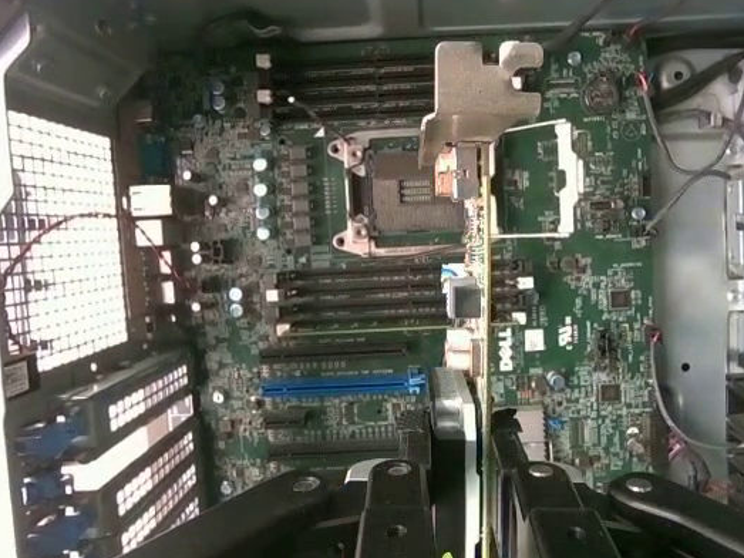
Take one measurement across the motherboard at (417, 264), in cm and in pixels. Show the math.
True span ~ 28.4 cm
Opposite edges: (184, 272), (651, 257)
Span in the image = sqrt((651 - 184)**2 + (272 - 257)**2) = 467 px
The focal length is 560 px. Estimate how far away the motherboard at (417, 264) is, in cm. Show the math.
Depth = focal length * true span / span in the image = 560 * 28.4 / 467 = 34.1 cm
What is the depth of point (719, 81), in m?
0.35
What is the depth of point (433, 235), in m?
0.34
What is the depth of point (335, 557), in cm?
9.6
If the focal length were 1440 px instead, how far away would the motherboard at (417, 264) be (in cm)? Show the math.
Depth = focal length * true span / span in the image = 1440 * 28.4 / 467 = 87.6 cm
